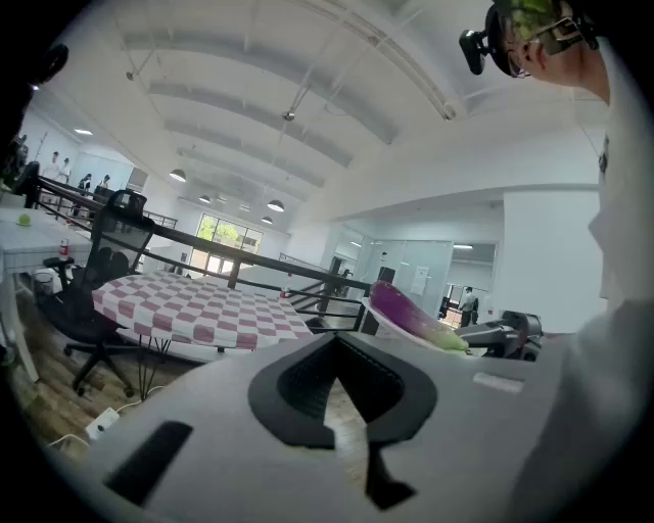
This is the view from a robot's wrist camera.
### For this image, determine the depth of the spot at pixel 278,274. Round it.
~108 inches.

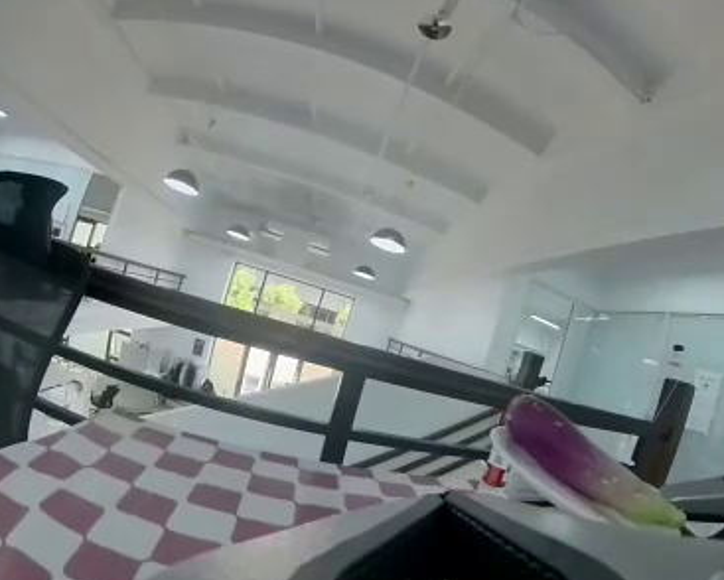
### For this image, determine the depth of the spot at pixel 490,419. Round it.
~93 inches.

